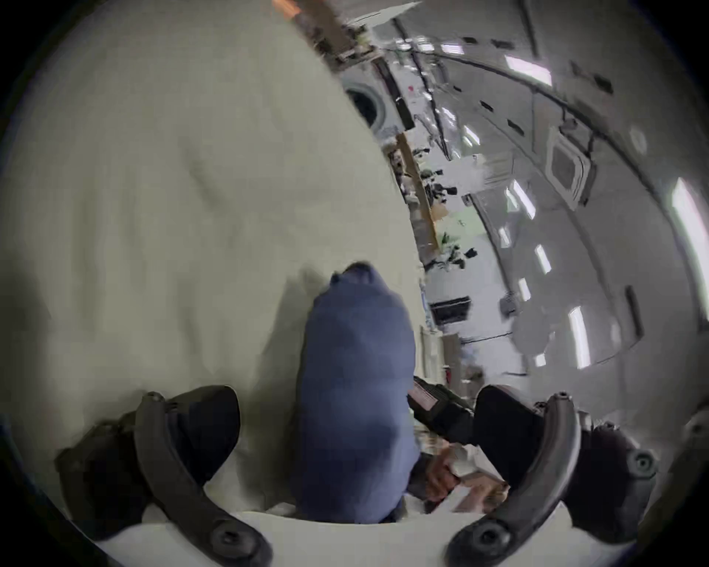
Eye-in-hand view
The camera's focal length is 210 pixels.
The depth of the surface at [441, 182] is 19 ft.
Judging by eye, the surface at [419, 123] is 20 ft from the camera.
Comparing the surface at [179, 303] and the surface at [512, 357], the more distant object is the surface at [512, 357].
In this photo, of the surface at [224, 212] and the surface at [478, 145], the more distant one is the surface at [478, 145].
The 3D distance between the surface at [441, 182] and the surface at [261, 245] comes to 24 ft.
